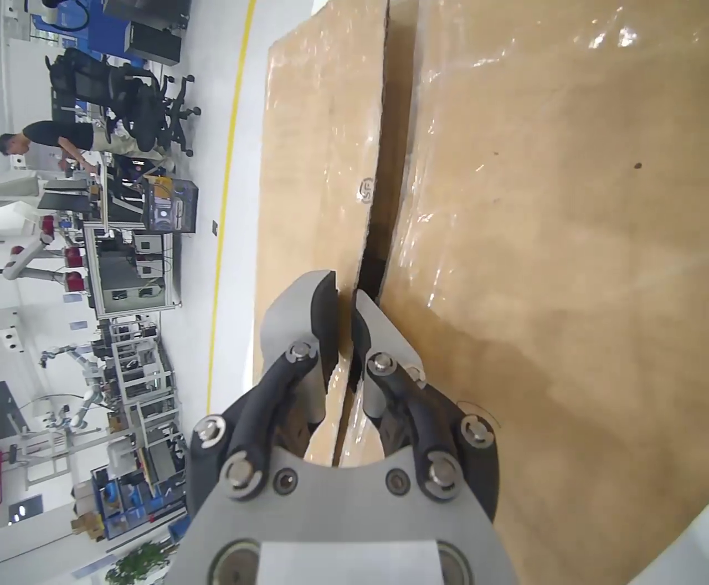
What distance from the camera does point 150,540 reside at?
4.130 metres

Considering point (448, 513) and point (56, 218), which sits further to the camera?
point (56, 218)

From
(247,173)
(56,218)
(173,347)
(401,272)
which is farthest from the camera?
(173,347)

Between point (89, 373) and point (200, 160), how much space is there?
409.7 centimetres

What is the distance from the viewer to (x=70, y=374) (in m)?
4.229

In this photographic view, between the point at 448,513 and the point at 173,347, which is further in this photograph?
the point at 173,347

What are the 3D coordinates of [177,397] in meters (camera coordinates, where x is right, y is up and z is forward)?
(-2.767, -1.707, 4.293)

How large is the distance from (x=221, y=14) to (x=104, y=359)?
5117 millimetres

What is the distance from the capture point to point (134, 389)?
414.4 centimetres

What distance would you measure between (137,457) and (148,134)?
191.12 inches

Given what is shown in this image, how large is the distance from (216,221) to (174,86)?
5.780 ft

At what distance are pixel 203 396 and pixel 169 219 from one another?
2091 millimetres

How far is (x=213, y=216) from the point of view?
7.398ft

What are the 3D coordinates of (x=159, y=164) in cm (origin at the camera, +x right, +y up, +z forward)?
(-206.3, 145.7, 285.8)

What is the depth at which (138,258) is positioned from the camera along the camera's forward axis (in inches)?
113.08

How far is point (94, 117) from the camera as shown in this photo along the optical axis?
2345 mm

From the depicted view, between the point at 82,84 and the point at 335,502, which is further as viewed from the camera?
the point at 82,84

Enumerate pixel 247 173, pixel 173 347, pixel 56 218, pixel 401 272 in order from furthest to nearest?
pixel 173 347 → pixel 56 218 → pixel 247 173 → pixel 401 272

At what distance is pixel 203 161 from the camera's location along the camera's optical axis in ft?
7.512

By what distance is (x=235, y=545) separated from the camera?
1.96 inches

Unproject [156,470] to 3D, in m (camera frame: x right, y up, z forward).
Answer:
(-3.014, -2.814, 4.033)

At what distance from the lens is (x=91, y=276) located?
8.908ft

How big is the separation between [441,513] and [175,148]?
11.853 ft
